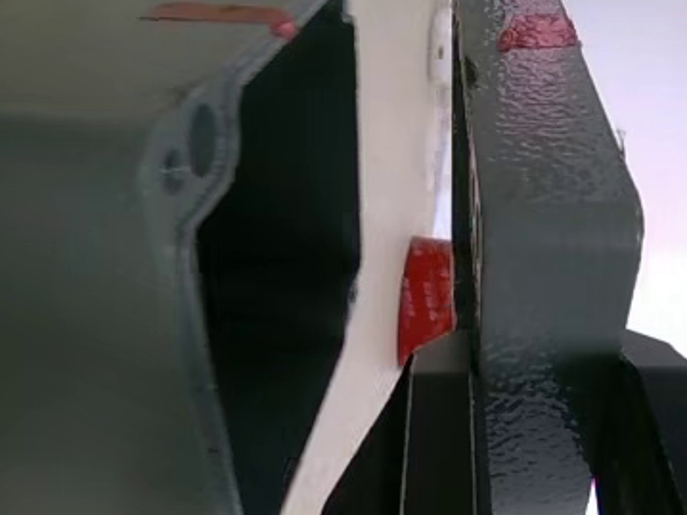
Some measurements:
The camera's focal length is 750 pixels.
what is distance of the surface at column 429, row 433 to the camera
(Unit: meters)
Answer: 0.073 meters
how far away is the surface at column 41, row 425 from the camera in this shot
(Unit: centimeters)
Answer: 9.2 centimeters
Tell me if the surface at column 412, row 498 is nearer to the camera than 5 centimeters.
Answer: No
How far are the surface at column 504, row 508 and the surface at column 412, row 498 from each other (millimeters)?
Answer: 34 millimeters
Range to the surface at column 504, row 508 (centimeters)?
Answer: 9.3 centimeters
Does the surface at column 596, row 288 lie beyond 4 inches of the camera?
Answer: No
